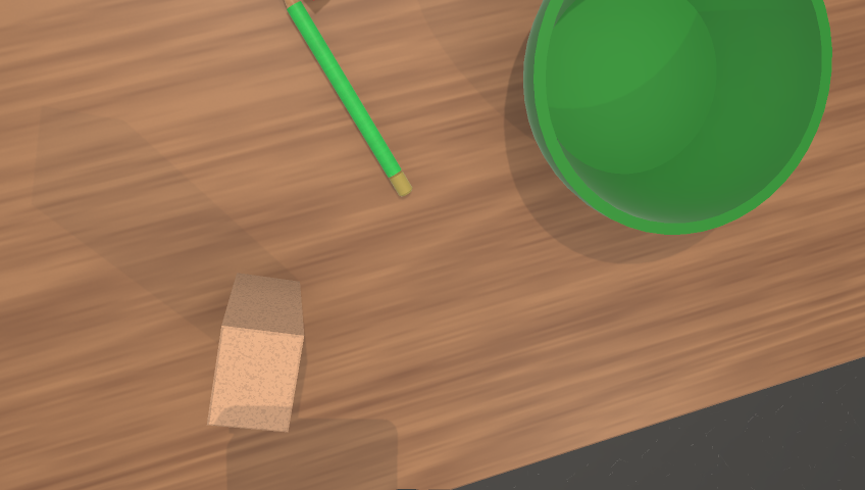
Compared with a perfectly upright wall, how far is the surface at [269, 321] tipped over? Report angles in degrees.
0
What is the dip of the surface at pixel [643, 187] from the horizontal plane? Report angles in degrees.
65
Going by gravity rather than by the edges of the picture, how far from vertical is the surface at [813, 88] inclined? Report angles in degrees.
4
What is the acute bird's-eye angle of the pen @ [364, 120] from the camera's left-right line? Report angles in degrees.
59
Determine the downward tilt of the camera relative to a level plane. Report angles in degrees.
74
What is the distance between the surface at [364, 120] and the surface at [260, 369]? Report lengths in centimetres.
12.4
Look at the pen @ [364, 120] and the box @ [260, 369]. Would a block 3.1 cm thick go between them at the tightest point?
yes
